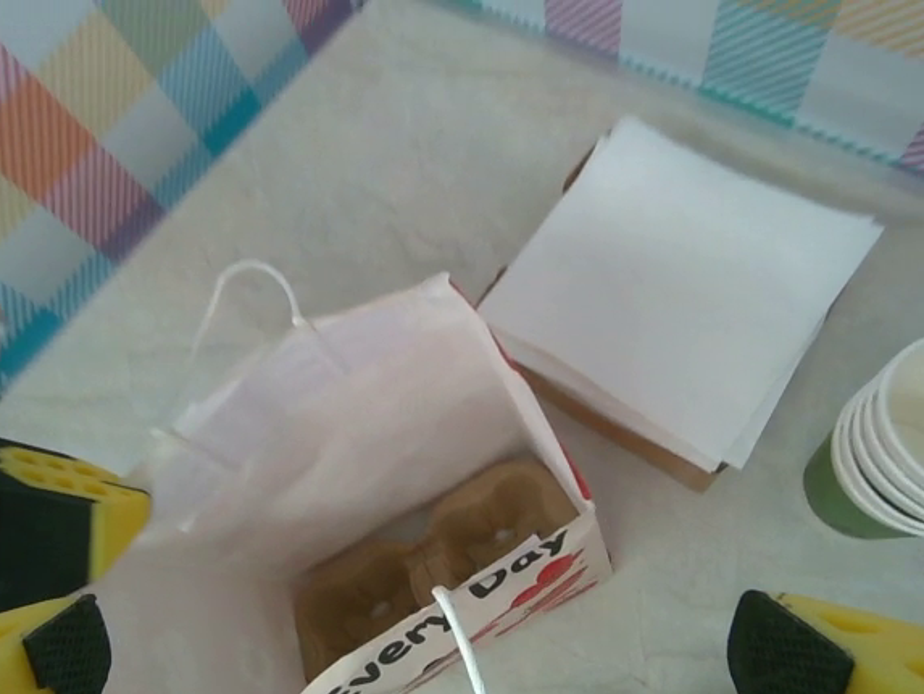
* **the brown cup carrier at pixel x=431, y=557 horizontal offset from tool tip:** 0.014 meters to the right
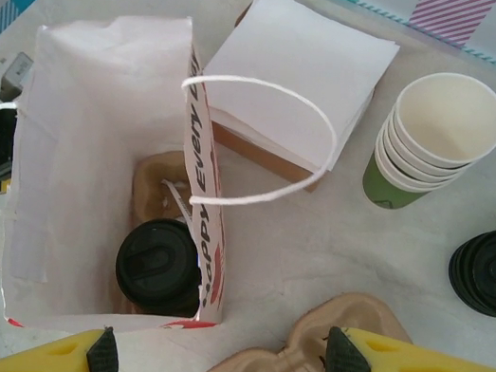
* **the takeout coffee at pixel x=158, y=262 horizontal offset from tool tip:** 0.055 meters to the left
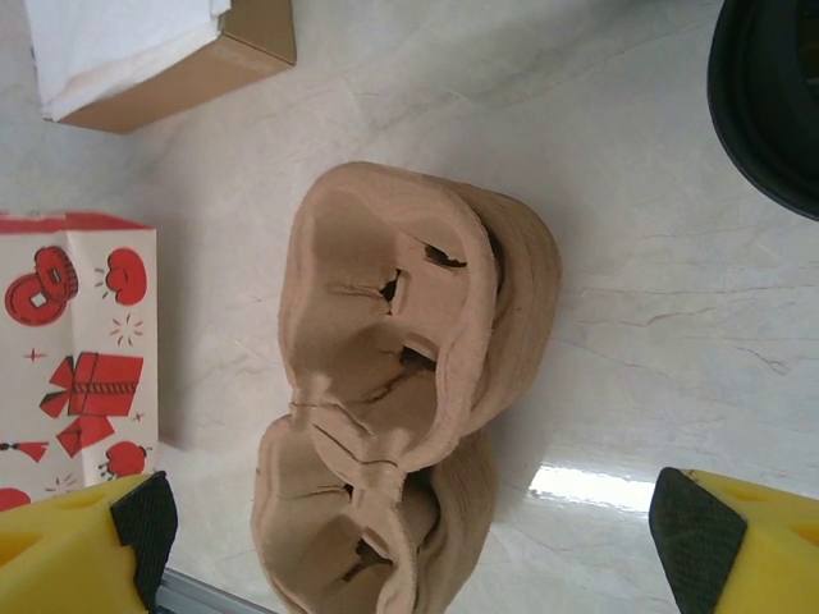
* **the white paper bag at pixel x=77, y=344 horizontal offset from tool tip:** 0.240 meters to the left
